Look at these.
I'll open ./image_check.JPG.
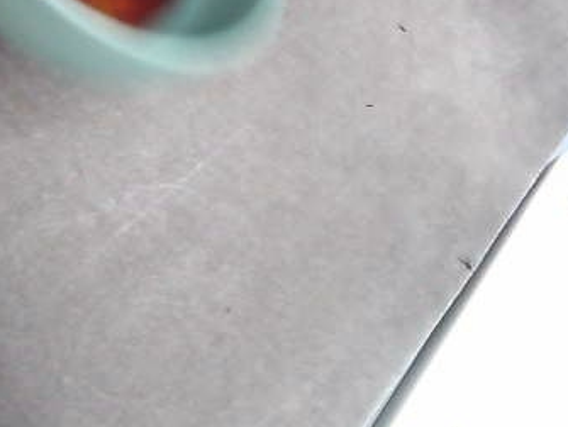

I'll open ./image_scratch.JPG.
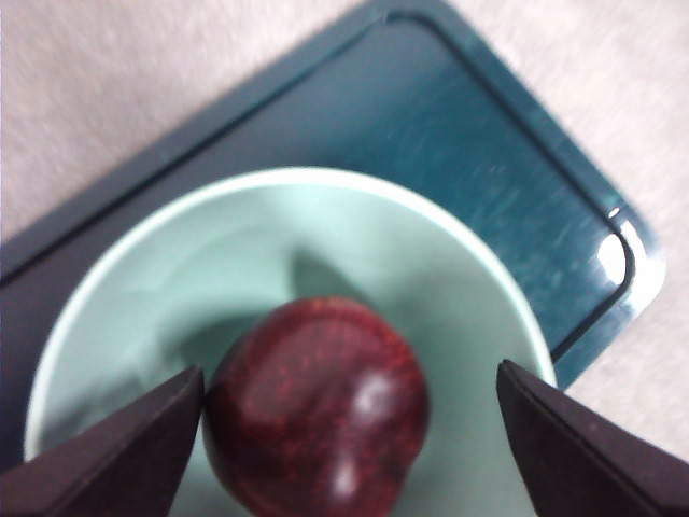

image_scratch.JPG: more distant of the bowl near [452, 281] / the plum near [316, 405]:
the bowl
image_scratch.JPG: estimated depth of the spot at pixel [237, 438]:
110 millimetres
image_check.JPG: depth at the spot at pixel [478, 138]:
493 millimetres
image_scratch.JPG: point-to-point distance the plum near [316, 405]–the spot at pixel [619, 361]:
138 millimetres
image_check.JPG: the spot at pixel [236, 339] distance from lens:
349 millimetres
